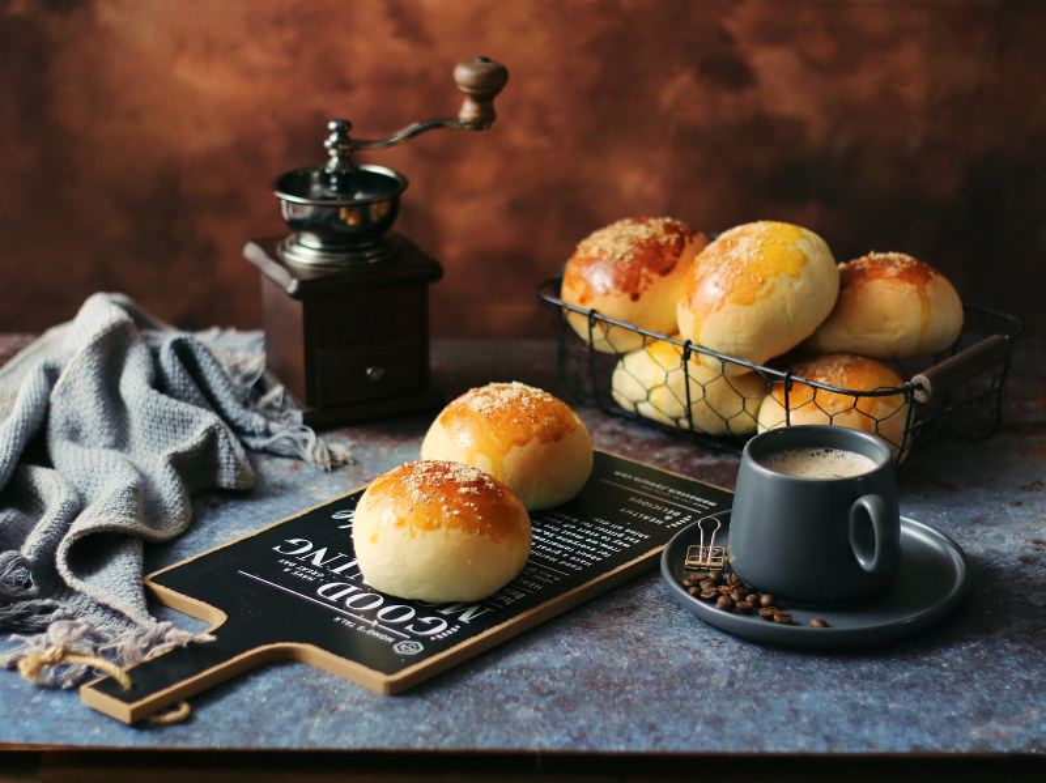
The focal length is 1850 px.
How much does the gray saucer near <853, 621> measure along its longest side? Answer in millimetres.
roughly 141 millimetres
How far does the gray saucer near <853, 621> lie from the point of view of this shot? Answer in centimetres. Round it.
roughly 89 centimetres
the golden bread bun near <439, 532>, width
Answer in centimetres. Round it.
roughly 9 centimetres
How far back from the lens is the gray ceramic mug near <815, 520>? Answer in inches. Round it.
roughly 35 inches
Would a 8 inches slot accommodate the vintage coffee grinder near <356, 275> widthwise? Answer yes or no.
yes
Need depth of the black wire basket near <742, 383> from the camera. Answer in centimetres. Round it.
roughly 109 centimetres
